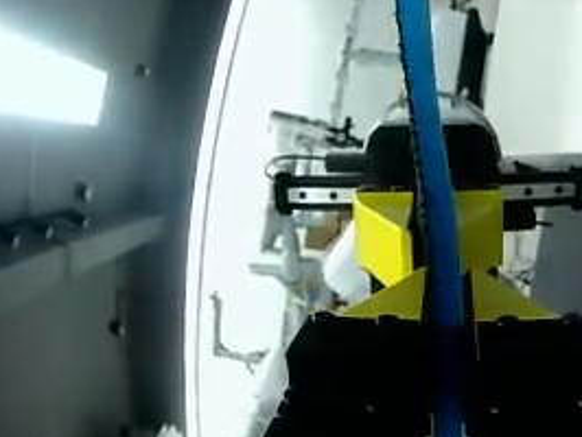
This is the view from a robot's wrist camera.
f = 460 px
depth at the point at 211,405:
5.52 metres
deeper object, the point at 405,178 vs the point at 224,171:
the point at 224,171
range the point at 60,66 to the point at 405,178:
2.18 metres
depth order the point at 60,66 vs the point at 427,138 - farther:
the point at 60,66
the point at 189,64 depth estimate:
4.91 metres
